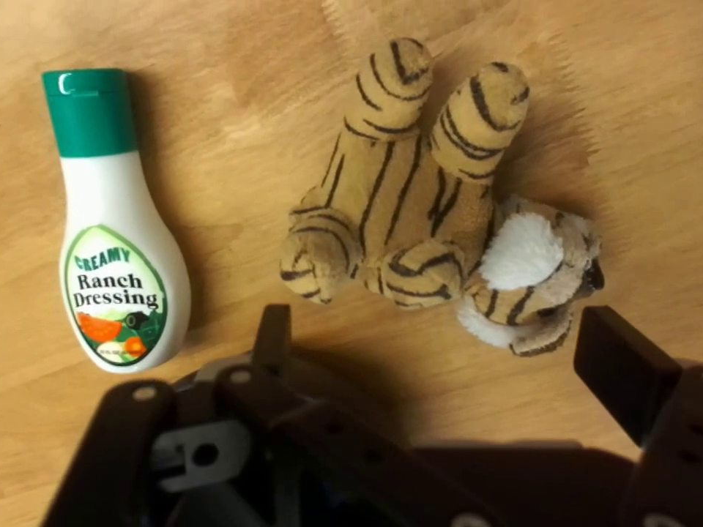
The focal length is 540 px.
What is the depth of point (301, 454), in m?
0.089
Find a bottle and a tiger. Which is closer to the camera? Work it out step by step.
Bottle: pixel (123, 269), depth ≈ 25.7 cm
Tiger: pixel (393, 217), depth ≈ 20.8 cm
Comparison: 20.8 < 25.7
Closer to the camera: tiger
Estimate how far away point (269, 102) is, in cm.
25.6
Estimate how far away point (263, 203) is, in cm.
27.4
